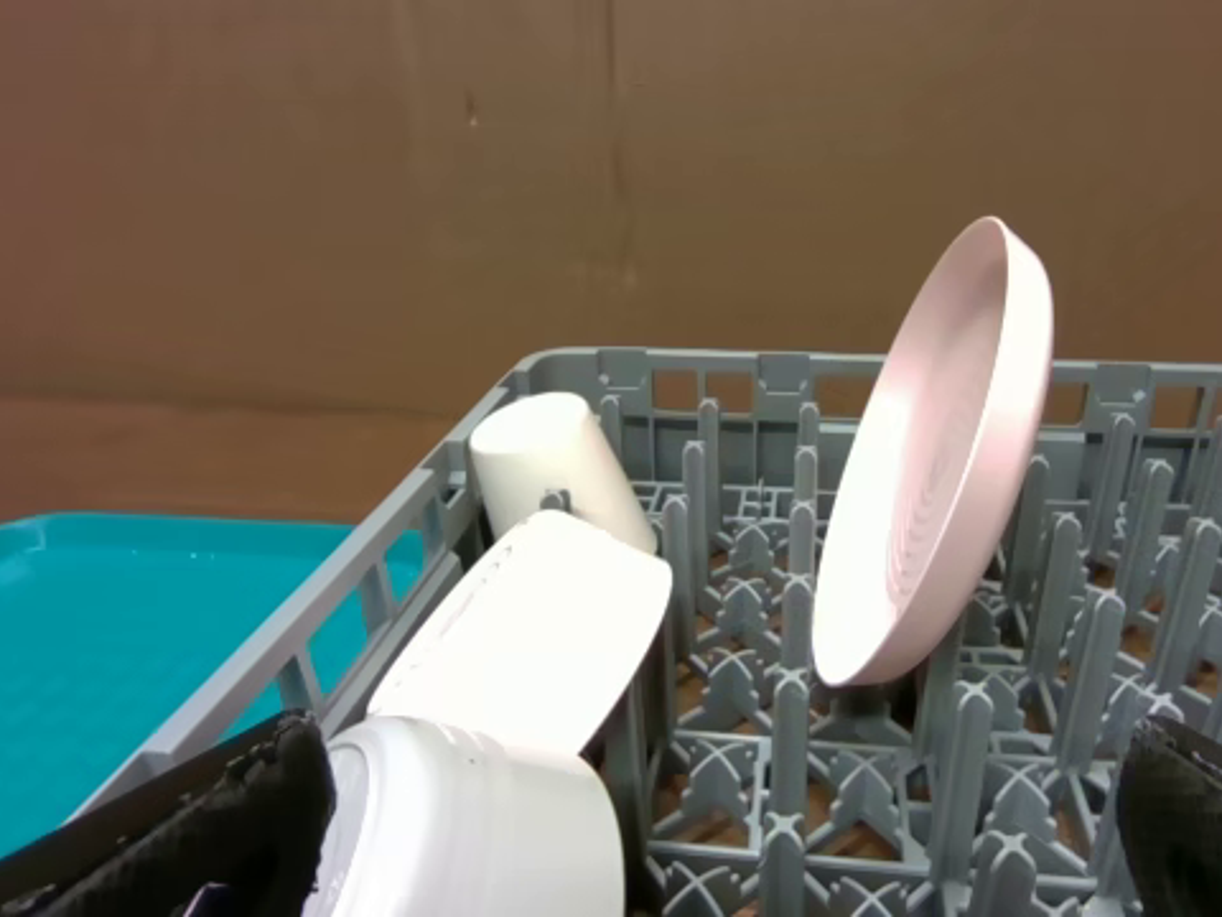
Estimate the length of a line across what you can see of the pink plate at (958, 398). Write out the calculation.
True span ≈ 15.1 cm
Edge pixels: (852, 683), (1021, 244)
Span in pixels = √((1021 − 852)² + (683 − 244)²) = 470 px
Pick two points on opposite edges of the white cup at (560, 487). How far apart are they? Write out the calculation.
True span ≈ 6.4 cm
Edge pixels: (490, 521), (617, 461)
Span in pixels = √((617 − 490)² + (521 − 461)²) = 140 px
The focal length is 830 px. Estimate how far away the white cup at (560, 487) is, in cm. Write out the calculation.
Distance = focal length × true span ÷ span in pixels = 830 × 6.4 ÷ 140 = 37.9 cm
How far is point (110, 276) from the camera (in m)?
0.670
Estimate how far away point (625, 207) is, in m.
0.579
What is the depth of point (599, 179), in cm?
57.3
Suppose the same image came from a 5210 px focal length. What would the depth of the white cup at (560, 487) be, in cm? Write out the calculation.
Distance = focal length × true span ÷ span in pixels = 5210 × 6.4 ÷ 140 = 238.2 cm
